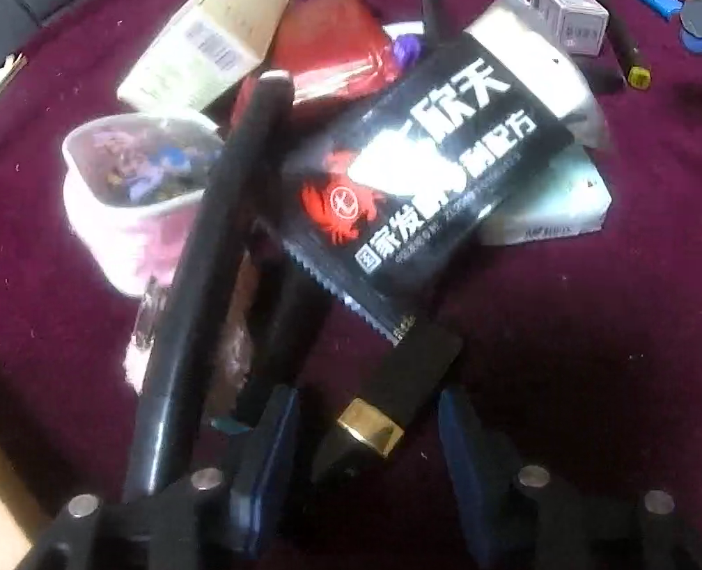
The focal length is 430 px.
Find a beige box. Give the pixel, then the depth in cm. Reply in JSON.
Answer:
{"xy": [212, 37], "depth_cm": 15.8}

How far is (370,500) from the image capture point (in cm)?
11.3

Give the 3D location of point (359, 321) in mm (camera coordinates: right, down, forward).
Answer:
(3, 12, 142)

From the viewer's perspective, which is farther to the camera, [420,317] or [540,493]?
[420,317]

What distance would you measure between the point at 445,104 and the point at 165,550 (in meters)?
0.125

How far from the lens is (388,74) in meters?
0.149

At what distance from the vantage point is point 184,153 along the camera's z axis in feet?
0.511

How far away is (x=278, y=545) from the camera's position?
109 mm

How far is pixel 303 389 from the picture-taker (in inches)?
5.23

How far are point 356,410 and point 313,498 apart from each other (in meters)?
0.031

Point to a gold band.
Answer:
[370, 428]

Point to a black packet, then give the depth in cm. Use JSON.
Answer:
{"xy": [426, 163], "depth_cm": 11.5}

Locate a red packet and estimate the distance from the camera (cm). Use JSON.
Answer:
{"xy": [337, 44], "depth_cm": 16.5}

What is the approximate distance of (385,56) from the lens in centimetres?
15.3

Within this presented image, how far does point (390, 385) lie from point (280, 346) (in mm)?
35

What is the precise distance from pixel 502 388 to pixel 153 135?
170mm

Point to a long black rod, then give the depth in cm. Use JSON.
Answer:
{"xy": [212, 260], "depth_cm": 10.6}

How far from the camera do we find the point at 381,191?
0.388 ft

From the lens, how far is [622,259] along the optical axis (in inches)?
5.53

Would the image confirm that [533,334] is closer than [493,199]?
No

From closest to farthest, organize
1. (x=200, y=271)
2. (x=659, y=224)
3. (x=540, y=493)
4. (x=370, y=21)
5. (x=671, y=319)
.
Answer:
(x=540, y=493) → (x=200, y=271) → (x=671, y=319) → (x=659, y=224) → (x=370, y=21)

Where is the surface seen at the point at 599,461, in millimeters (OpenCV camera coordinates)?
(76, 55, 108)

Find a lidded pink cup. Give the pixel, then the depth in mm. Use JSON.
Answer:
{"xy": [142, 191], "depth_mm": 131}
